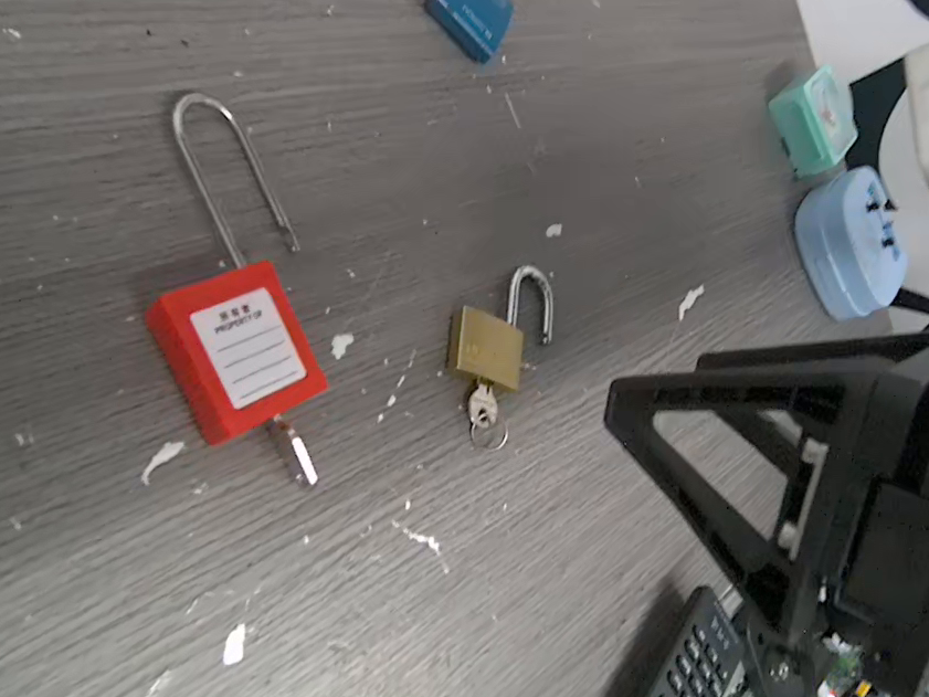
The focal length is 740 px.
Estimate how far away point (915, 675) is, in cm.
16.0
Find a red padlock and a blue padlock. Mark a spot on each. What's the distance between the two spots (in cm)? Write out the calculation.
Red padlock: pixel (224, 324), depth ≈ 23.3 cm
Blue padlock: pixel (475, 11), depth ≈ 33.7 cm
Gap in the image plane ≈ 16.1 cm
Depth gap = 33.7 - 23.3 = 10.4 cm
Straight-line distance = √(gap in the image plane² + depth gap²) = √(16.1² + 10.4²) = 19.2 cm
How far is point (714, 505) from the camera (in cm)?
20.2
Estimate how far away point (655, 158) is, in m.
0.440
